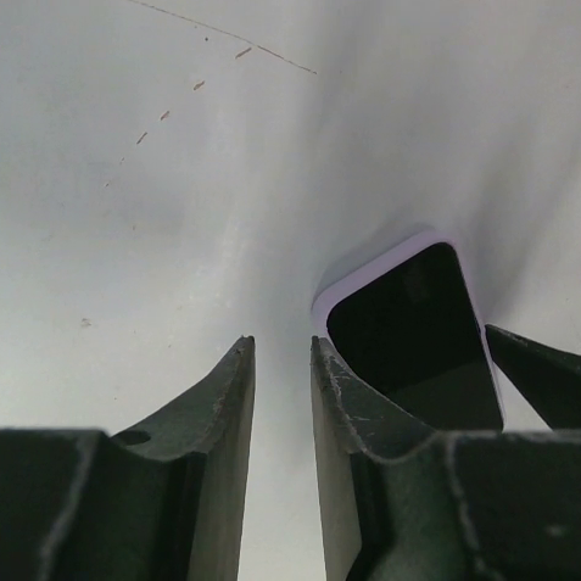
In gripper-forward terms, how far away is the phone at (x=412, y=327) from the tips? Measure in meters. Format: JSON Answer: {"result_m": 0.047}
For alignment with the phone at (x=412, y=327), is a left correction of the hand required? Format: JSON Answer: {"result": false}
